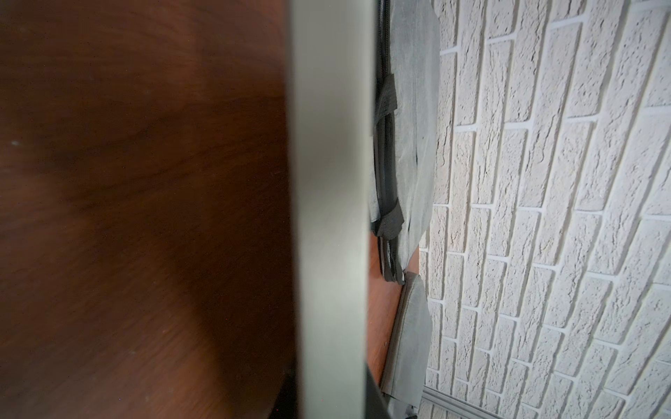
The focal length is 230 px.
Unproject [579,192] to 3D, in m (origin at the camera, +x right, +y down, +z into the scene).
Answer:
(0.495, -0.039, 0.468)

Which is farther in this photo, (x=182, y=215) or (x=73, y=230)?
(x=182, y=215)

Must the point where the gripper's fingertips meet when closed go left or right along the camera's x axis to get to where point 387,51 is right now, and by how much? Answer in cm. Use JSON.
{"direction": "right", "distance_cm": 6.2}

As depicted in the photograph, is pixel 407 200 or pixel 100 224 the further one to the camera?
pixel 407 200

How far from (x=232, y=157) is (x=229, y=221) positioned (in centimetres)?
3.4

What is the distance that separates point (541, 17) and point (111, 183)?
64.0 centimetres

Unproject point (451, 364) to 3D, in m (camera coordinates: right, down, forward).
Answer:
(0.405, 0.482, 0.796)

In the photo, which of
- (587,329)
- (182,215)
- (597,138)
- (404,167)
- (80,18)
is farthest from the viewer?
(587,329)

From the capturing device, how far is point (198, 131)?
0.115 m

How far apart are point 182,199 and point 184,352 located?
0.074 metres

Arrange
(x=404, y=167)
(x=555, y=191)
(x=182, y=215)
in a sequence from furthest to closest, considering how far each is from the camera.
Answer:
(x=555, y=191), (x=404, y=167), (x=182, y=215)

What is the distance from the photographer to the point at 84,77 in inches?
3.19

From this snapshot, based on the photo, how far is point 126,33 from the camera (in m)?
0.089

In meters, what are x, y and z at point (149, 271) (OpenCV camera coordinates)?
(-0.080, 0.024, 0.103)

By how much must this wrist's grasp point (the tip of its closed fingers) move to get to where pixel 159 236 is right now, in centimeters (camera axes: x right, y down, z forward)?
(-7.7, -4.0, 1.0)

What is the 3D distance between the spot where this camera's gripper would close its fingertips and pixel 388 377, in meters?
0.430

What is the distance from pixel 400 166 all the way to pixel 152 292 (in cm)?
29.0

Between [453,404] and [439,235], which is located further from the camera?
[453,404]

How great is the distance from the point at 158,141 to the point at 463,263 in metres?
0.722

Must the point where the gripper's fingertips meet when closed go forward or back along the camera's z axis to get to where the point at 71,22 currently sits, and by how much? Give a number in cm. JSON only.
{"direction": "back", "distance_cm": 1.8}

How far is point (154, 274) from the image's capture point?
0.105 m

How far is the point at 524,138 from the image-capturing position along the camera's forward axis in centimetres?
48.4

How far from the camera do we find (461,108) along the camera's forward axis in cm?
52.5

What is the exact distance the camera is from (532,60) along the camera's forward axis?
437mm

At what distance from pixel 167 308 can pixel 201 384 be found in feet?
0.165

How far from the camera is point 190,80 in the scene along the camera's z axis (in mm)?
109

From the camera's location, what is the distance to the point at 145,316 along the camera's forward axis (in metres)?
0.103
